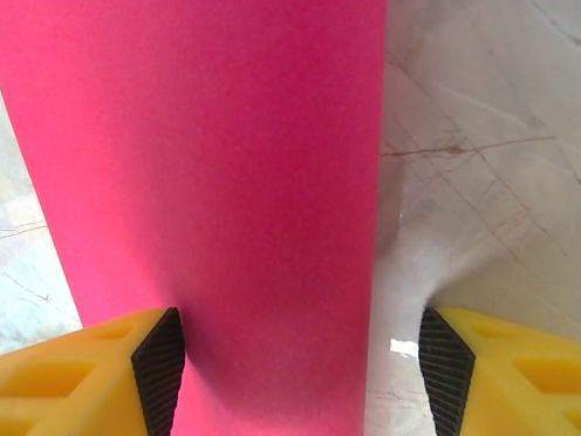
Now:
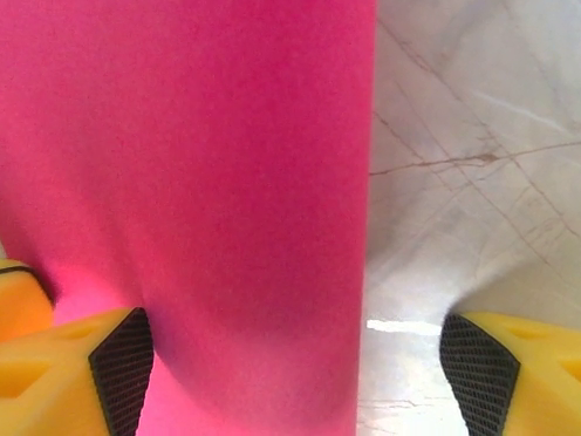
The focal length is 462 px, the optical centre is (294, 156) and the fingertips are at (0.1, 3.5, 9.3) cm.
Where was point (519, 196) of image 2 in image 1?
[486, 189]
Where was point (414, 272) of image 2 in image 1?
[392, 261]
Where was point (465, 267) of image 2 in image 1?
[440, 259]
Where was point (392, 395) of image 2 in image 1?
[378, 386]
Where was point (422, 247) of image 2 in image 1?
[399, 236]
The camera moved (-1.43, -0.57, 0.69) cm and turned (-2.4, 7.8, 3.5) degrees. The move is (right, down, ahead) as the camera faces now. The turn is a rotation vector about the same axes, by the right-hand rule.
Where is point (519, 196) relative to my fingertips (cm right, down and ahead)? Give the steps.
Match in image 1: (486, 189)
Lens distortion: small
Corrected for the turn = (486, 189) rotated by (2.4, -7.8, -3.5) degrees = (417, 159)
Disparity in x = 417 - 519 = -102 px
Pixels from centre = 417 - 294 = 123 px
Depth = (focal length * move right - pixels from centre * move ahead) / disparity = (462 * (-1.43) - 123 * 0.69) / (-102) = (-660.66 - 84.87) / (-102) = -745.53 / (-102) = 7.3 cm
Right of the camera = (x - centre x) * depth / focal length = (519 - 294) * 7.3 / 462 = 3.6 cm
Down from the camera = (y - centre y) * depth / focal length = (196 - 156) * 7.3 / 462 = 0.6 cm
Offset = (right, down, depth) - fingertips = (3.6, 0.6, 7.3) - (0.1, 3.5, 9.3) = (3.5, -2.9, -2.0) cm
Between the fingers? no
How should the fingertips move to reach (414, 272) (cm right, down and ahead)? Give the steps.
Match in image 1: (392, 261)
Lens distortion: small
Corrected for the turn = (392, 261) rotated by (2.4, -7.8, -3.5) degrees = (333, 235)
Disparity in x = 333 - 414 = -81 px
Pixels from centre = 333 - 294 = 39 px
Depth = (focal length * move right - pixels from centre * move ahead) / disparity = (462 * (-1.43) - 39 * 0.69) / (-81) = (-660.66 - 26.91) / (-81) = -687.57 / (-81) = 8.5 cm
Right of the camera = (x - centre x) * depth / focal length = (414 - 294) * 8.5 / 462 = 2.2 cm
Down from the camera = (y - centre y) * depth / focal length = (272 - 156) * 8.5 / 462 = 2.1 cm
Offset = (right, down, depth) - fingertips = (2.2, 2.1, 8.5) - (0.1, 3.5, 9.3) = (2.1, -1.4, -0.8) cm
Between the fingers? maybe
